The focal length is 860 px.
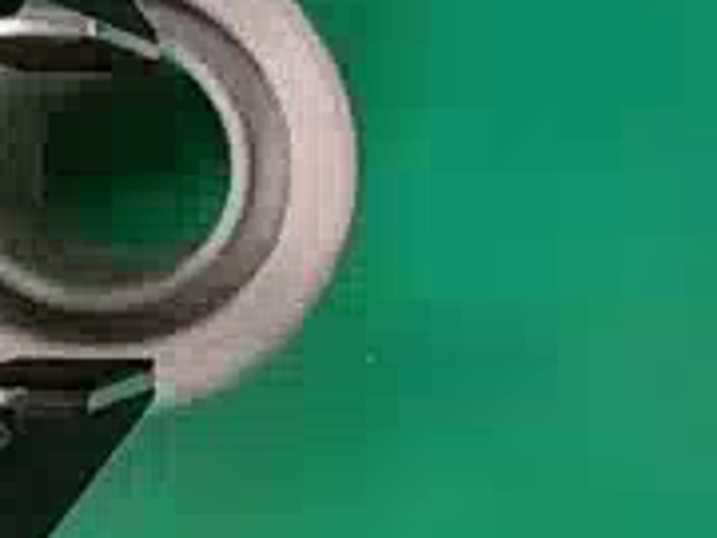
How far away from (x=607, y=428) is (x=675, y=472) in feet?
0.166

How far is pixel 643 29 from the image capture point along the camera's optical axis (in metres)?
0.288

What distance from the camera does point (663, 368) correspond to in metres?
0.344

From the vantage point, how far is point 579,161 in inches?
11.75

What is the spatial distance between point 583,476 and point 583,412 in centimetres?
3.0

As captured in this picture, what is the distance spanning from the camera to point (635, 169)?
30.6cm

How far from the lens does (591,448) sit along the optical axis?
0.346m

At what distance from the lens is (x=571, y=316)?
0.320 meters

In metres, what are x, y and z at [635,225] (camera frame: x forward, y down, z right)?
(0.315, -0.016, 0.105)

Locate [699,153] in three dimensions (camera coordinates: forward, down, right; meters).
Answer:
(0.313, -0.044, 0.131)

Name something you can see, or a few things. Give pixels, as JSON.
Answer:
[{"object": "stepped ring", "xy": [308, 165]}]

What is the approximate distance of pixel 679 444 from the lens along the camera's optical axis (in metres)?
0.363

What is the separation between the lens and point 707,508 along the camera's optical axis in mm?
384
